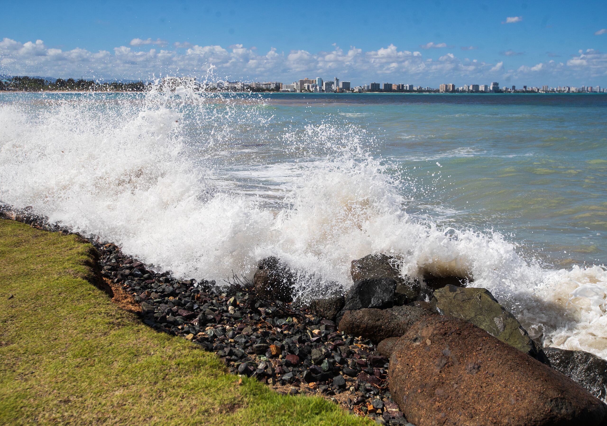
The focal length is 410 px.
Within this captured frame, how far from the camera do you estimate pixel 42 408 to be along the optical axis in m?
2.77

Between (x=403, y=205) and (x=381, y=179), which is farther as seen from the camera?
(x=403, y=205)

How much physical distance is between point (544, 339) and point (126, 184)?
854 centimetres

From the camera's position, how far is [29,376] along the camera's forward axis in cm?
305

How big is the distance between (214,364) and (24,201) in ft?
26.5

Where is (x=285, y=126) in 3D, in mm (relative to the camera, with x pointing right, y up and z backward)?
(-1204, 5693, -26562)

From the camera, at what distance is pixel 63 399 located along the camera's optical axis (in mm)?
2846

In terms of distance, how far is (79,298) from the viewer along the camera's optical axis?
14.0 ft

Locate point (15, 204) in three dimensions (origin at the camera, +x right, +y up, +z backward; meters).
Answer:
(-6.41, 0.20, -9.03)

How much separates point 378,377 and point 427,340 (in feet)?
2.42

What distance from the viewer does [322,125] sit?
28109 mm

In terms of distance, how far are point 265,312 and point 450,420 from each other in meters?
2.63

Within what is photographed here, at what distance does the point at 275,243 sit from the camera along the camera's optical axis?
21.1 ft

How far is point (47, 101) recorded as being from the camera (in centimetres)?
3553

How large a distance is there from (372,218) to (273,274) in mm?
2062

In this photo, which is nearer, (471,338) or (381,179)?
(471,338)

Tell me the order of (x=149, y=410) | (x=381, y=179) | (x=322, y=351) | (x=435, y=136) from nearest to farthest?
(x=149, y=410) < (x=322, y=351) < (x=381, y=179) < (x=435, y=136)

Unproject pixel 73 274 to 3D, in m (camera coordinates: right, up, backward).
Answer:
(-2.77, -0.74, -4.89)

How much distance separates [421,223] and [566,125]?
24471 mm

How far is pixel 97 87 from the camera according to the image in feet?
152

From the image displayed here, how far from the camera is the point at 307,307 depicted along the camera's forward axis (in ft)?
17.3

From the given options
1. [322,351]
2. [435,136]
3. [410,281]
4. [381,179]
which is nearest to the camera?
[322,351]

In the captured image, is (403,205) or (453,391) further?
(403,205)
